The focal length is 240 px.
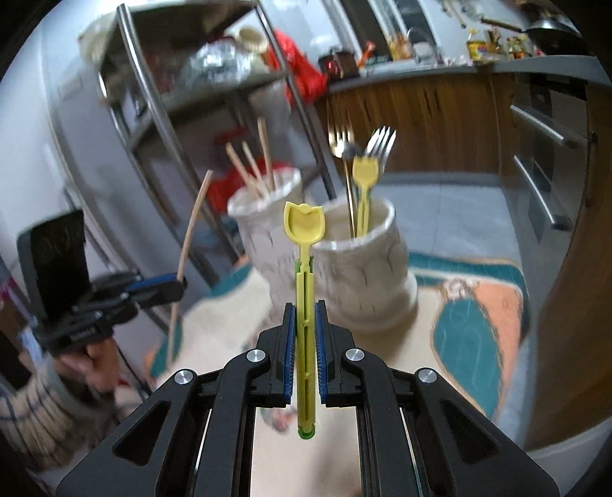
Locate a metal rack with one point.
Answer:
[152, 126]

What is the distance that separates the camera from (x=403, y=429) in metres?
0.04

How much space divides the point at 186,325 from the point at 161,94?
0.65 meters

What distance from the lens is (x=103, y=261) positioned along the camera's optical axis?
569 mm

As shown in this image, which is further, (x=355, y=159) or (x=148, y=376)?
(x=148, y=376)

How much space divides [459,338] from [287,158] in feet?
4.23

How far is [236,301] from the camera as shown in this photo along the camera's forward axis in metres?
0.35

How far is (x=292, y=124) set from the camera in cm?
128.2

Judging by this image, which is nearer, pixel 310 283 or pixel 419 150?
pixel 310 283

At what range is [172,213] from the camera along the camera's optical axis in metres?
0.79

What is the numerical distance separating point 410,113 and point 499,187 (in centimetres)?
75.8

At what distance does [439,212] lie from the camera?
3.810 ft

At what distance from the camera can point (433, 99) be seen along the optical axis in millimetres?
1020

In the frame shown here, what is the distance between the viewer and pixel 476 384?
14.2cm

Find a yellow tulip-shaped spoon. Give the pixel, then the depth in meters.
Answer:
[303, 226], 0.134 meters

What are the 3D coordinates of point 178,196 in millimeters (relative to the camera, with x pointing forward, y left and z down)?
(808, 503, -220)

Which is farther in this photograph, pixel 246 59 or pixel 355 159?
pixel 246 59

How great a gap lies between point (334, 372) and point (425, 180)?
165.1 centimetres

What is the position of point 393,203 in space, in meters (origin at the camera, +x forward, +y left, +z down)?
(1.396, -0.546, -0.311)
